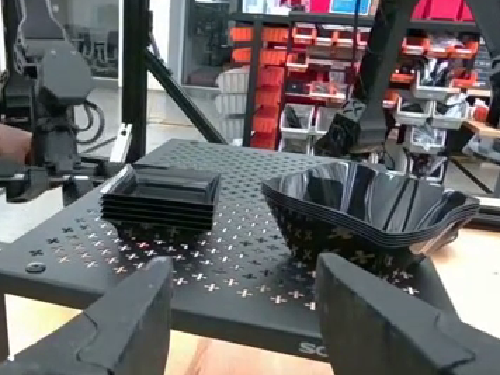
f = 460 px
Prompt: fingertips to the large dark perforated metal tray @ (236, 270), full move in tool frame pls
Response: 1.0 cm right, 6.5 cm down, 11.3 cm forward

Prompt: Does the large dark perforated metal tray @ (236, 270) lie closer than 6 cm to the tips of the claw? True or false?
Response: False

